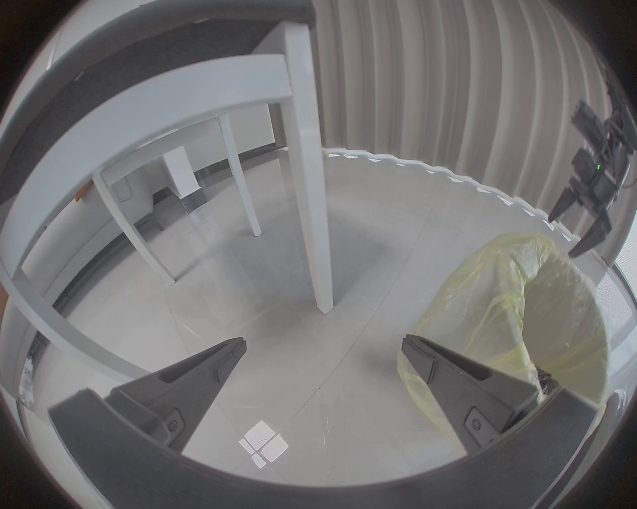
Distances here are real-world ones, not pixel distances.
Query: How far would I have to move to get from the spot at pixel x=222, y=194 to the spot at pixel x=193, y=129 in a straight line?
Result: 29.0 in.
Query: From the camera, how far is the spot at pixel x=357, y=225?
Result: 23.1 in.
Query: Find the distance between the spot at pixel x=193, y=129 and the camera.
Result: 11.4 in.
